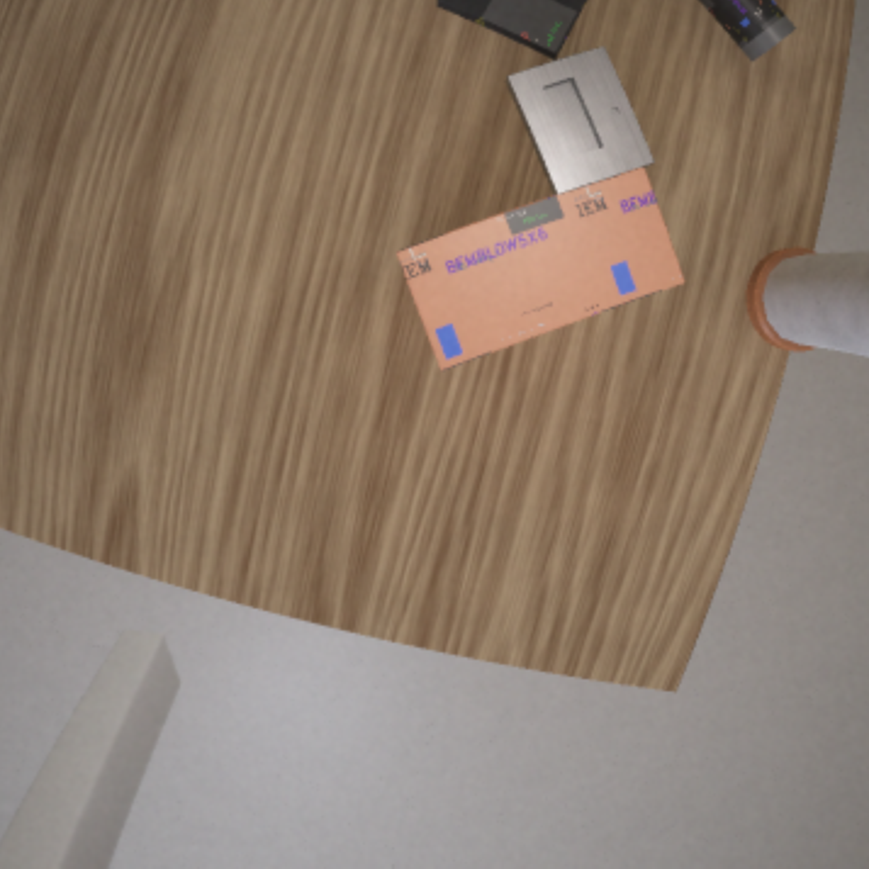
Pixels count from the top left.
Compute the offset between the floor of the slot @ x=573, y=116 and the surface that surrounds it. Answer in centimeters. 1.2
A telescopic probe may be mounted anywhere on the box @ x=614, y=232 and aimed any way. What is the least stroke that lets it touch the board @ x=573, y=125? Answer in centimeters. 1.5
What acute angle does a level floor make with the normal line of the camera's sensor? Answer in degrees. 80
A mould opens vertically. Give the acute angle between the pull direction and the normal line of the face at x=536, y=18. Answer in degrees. 0
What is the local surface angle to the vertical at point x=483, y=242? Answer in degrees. 90
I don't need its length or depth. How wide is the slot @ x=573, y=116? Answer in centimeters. 2.7
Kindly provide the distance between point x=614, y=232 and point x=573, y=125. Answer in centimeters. 21.7
